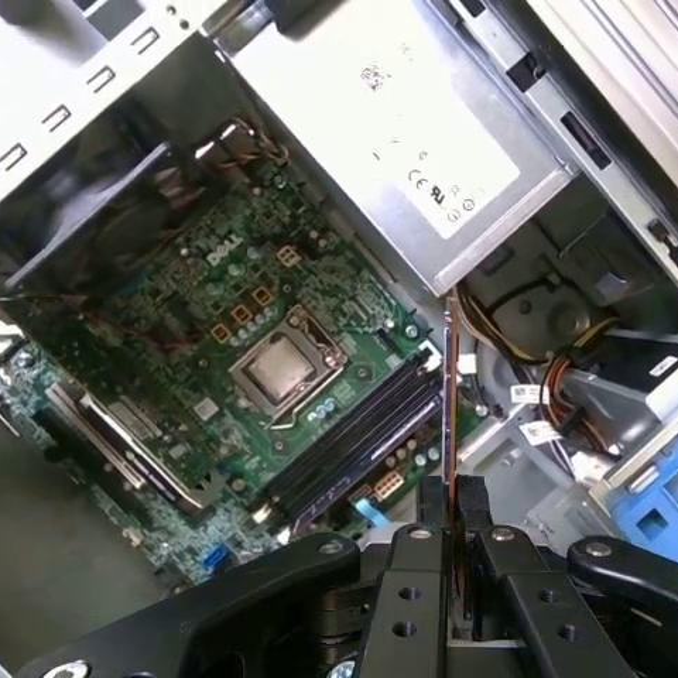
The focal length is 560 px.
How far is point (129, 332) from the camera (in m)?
0.37
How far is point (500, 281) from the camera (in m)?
0.39
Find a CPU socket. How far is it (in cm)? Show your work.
Location: (290, 366)
Opposite edges: (250, 400), (325, 332)
Size in the image = sqrt((325 - 250)^2 + (400 - 332)^2) = 101 px
Real size: about 6.8 cm
Depth = focal length * real size / size in the image = 560 * 6.8 / 101 = 37.7 cm
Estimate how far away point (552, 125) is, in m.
0.22
